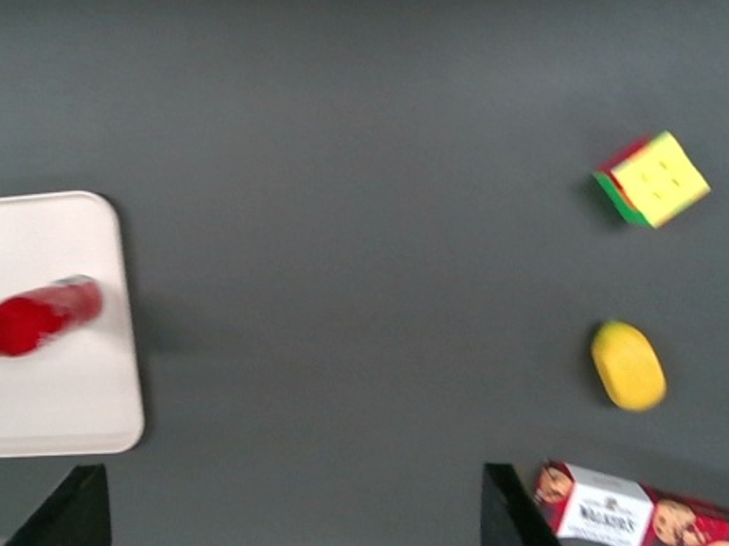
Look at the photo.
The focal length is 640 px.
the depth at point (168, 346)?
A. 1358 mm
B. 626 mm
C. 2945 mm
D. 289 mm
B
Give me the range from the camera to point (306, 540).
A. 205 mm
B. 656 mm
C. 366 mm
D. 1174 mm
B
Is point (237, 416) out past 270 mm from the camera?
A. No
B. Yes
B
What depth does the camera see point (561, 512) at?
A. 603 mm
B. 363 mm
A
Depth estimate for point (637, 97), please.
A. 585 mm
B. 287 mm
A
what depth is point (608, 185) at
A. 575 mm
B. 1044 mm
A
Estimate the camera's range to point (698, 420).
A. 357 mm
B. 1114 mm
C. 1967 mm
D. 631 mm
D
